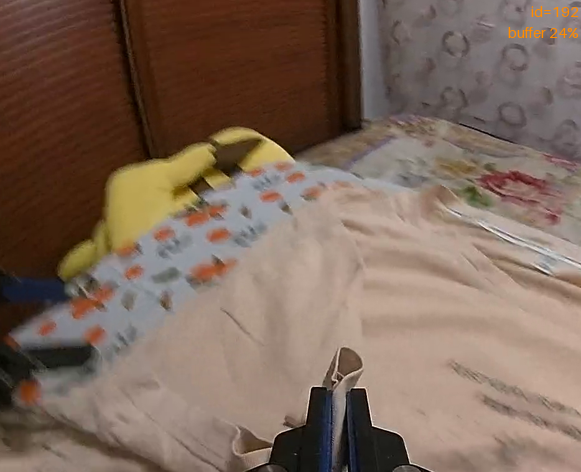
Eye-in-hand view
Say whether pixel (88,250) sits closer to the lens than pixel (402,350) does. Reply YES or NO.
NO

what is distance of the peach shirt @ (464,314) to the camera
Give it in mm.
223 mm

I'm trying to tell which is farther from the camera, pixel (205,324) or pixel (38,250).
pixel (38,250)

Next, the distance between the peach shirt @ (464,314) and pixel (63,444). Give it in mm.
269 mm

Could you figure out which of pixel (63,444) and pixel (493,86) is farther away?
pixel (493,86)

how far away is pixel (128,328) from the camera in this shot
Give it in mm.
273 mm

